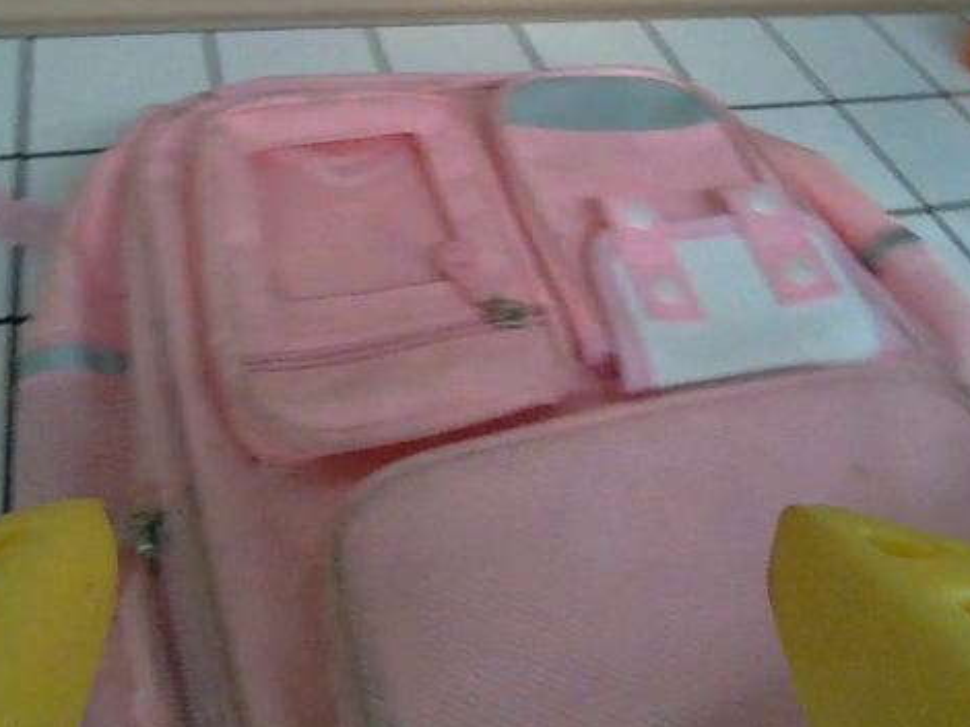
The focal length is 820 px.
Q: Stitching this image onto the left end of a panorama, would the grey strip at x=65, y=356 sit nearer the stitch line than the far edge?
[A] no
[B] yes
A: [A]
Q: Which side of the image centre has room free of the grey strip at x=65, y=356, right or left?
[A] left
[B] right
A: [B]
